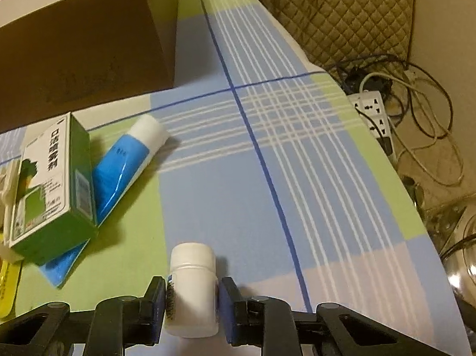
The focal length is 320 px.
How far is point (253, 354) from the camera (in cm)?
15.7
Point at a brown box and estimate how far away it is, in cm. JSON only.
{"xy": [56, 62], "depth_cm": 25.2}
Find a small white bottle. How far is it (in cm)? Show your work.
Position in the image: (193, 289)
Endpoints: (191, 242), (191, 338)
Span in pixels = 338 - 242 = 96 px
Actual span ≈ 4.5 cm
Depth = focal length * actual span / span in pixels = 320 * 4.5 / 96 = 15.0 cm
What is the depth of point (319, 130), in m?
0.227
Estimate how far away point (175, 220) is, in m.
0.213
